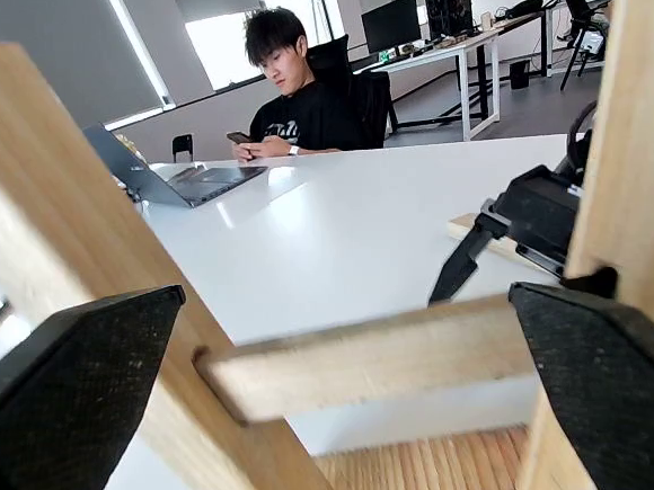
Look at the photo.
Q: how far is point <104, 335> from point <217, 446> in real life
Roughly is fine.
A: 8cm
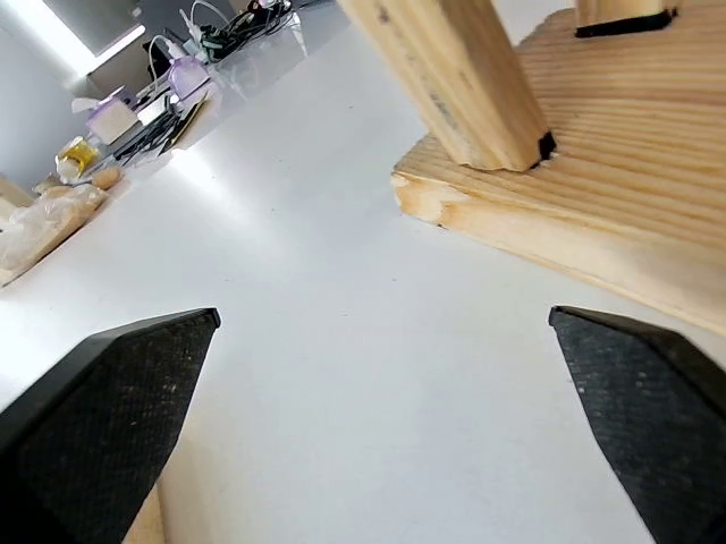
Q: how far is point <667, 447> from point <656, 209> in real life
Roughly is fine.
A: 8cm
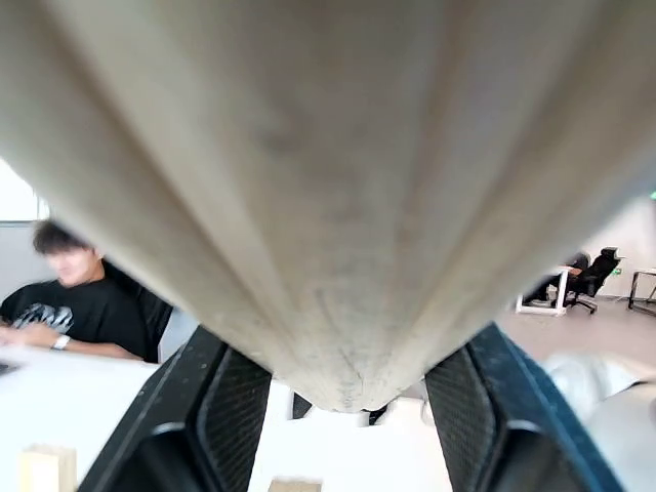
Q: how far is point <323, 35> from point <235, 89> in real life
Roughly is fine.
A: 1cm
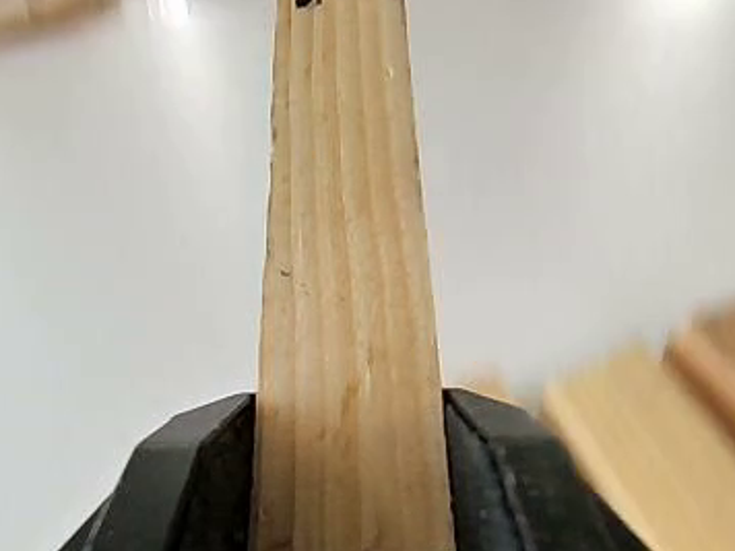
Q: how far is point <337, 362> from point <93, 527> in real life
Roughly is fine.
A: 4cm
